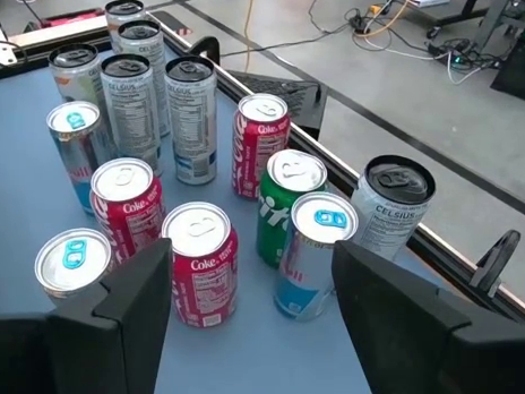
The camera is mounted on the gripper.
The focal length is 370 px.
- Should a gripper that must stay clear of the silver can located at 191,83 avoid moving right from the blue can located at 78,130, as seen by the camera?
- yes
- In a horizontally flipped copy of this photo, which side of the silver can located at 191,83 would the blue can located at 78,130 be on: right or left?
- right
